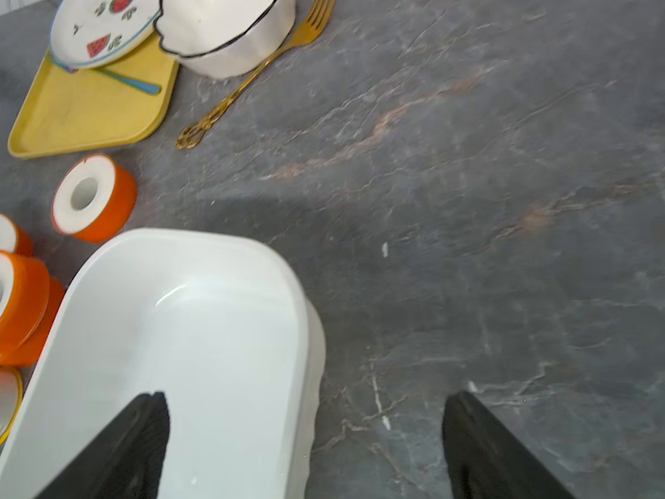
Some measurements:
Left/right offset of the yellow tray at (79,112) with respect to the end effector? Measure in cm. Positive means right.

-26

How far past the fingertips, in the pointing direction, is the yellow tray? Measure in cm.

35

